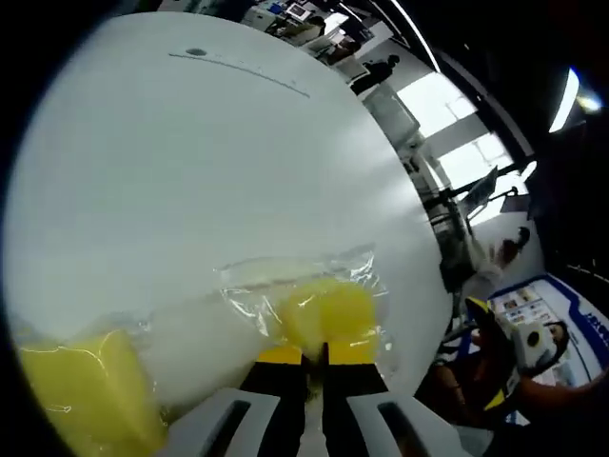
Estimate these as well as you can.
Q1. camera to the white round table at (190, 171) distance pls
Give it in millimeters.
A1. 122

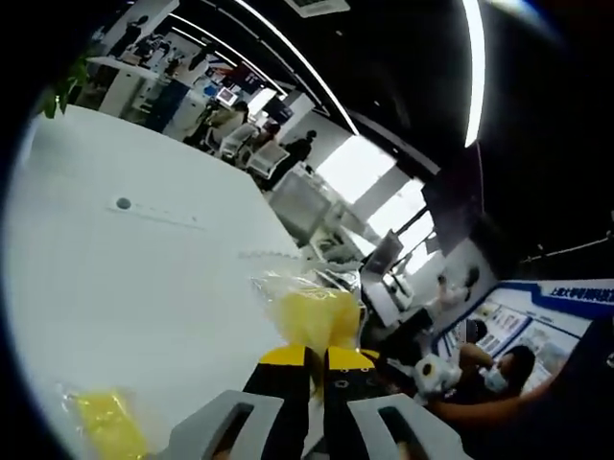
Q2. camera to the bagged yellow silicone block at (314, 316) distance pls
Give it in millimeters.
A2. 113

